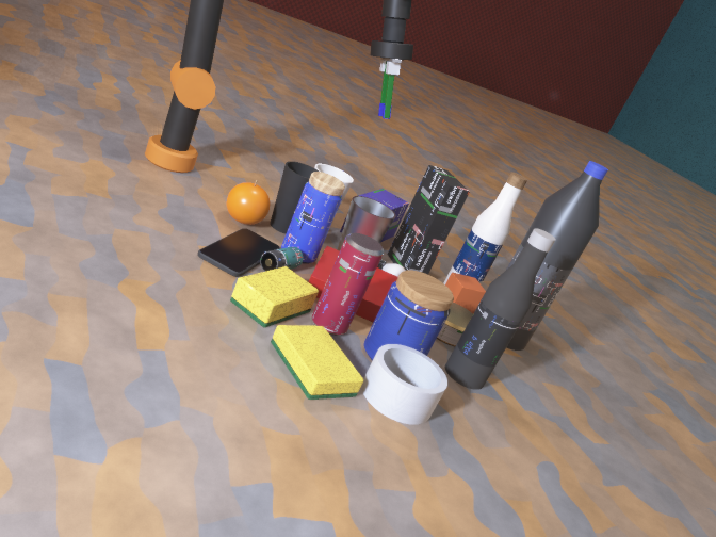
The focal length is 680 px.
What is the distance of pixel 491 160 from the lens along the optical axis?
2417mm

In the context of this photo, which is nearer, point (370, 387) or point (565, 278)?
point (370, 387)

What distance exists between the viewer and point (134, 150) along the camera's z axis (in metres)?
1.197

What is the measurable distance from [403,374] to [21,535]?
0.489 metres

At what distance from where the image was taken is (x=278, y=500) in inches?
24.08

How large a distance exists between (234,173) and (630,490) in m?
0.861

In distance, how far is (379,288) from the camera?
1025mm

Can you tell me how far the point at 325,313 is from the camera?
89.3 cm

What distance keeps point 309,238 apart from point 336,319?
19.1cm

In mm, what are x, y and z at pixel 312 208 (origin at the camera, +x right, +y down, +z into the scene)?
(-68, -91, 1018)

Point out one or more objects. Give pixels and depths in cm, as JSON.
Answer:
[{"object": "bottle", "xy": [489, 232], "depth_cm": 114.2}, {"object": "box", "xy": [428, 221], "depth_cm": 113.4}, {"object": "phone", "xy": [237, 251], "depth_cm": 99.1}]

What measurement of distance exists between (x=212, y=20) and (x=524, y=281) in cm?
65.1

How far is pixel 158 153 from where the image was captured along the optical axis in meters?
1.163

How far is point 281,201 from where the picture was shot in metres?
1.115

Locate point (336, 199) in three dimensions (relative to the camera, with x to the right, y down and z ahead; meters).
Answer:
(-0.033, -0.104, 1.021)

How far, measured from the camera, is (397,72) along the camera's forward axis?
4.108 feet

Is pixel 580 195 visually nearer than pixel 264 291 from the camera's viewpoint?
No

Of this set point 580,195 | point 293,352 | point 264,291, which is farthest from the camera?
point 580,195
